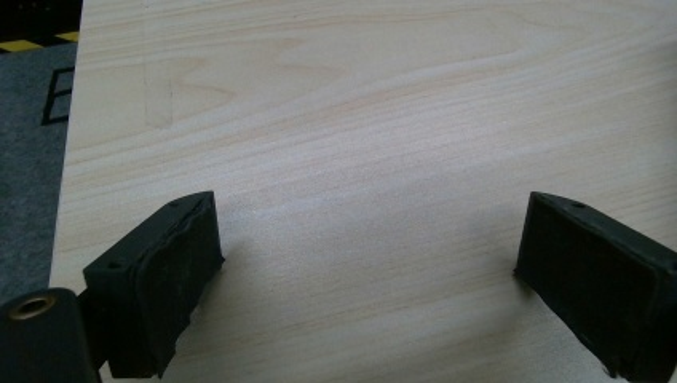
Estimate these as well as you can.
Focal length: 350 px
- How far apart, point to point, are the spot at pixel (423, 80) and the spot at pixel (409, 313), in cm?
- Approximately 8.6 cm.
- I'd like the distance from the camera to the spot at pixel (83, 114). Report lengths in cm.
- Approximately 12.7 cm.
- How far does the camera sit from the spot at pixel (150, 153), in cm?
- Approximately 11.9 cm.
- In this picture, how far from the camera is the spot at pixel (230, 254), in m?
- Approximately 0.102 m.
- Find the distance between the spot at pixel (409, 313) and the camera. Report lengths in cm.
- Approximately 9.4 cm.
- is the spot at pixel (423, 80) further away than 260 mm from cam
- No.
